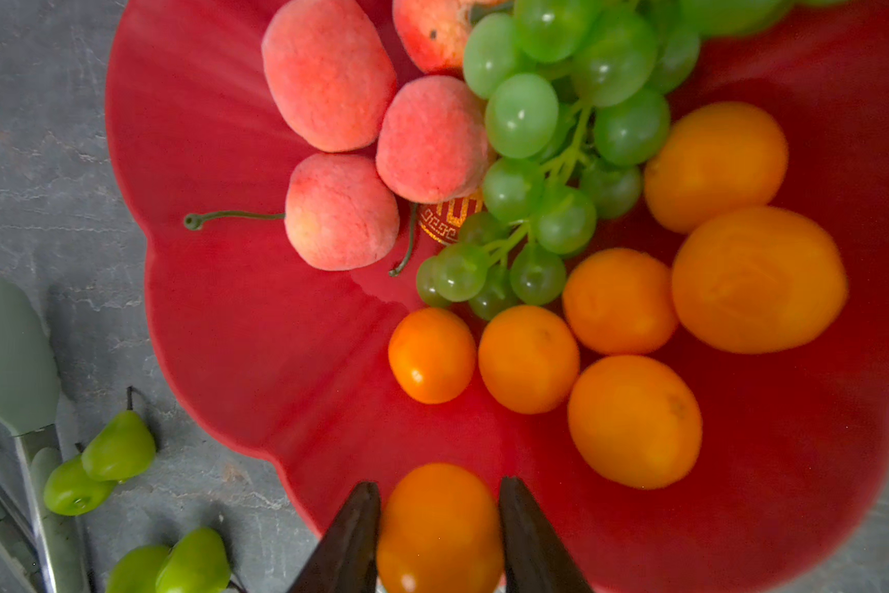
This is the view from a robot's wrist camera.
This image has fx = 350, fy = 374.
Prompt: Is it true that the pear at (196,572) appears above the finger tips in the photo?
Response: No.

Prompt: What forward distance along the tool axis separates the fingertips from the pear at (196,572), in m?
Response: 0.04 m.

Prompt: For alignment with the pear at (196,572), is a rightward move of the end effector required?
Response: No.

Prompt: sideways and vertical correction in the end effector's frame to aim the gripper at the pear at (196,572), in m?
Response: 0.13 m to the left and 0.11 m down.

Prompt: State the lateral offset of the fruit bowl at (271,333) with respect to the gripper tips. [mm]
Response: 70 mm to the left.

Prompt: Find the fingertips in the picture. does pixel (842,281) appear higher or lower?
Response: Higher.

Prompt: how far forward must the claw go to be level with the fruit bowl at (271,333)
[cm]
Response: 6 cm.

